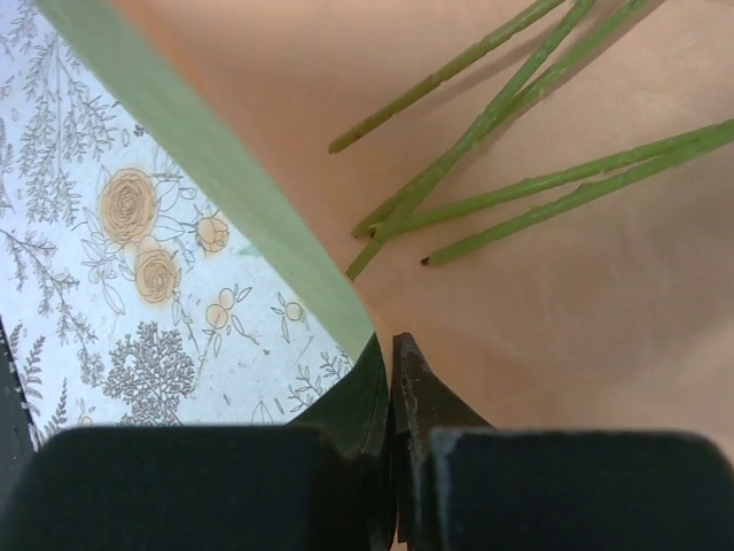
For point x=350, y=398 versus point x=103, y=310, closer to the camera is point x=350, y=398.
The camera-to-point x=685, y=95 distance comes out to 0.160 m.
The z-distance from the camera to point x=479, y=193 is 0.188 m.
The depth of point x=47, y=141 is 0.289 m.
